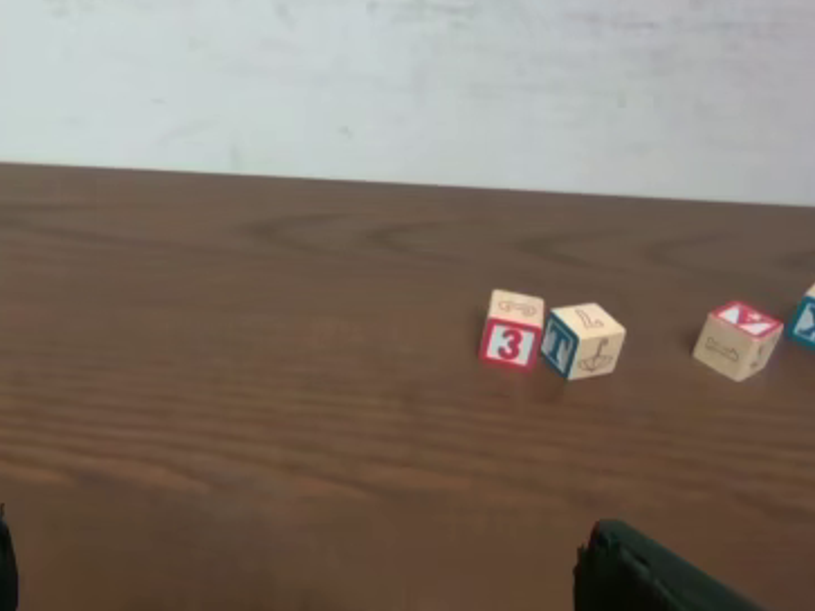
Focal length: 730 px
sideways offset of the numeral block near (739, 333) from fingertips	Right by 241 millimeters
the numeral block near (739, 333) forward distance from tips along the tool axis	277 millimeters
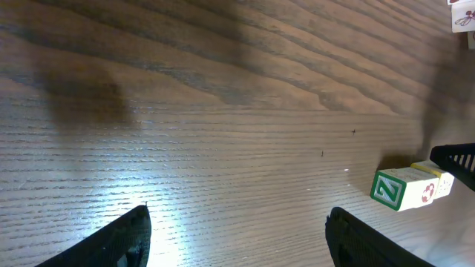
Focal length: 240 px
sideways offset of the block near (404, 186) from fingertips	Right by 149 millimeters
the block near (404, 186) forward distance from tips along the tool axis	101 millimeters
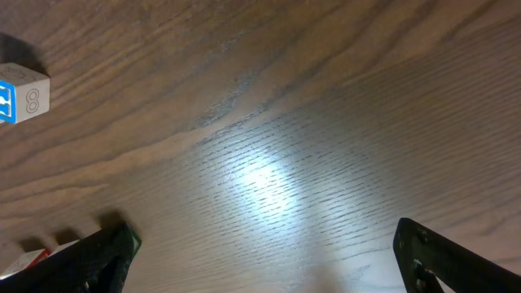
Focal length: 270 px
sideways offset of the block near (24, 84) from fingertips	Left by 162 millimeters
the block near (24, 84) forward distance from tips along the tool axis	109 millimeters
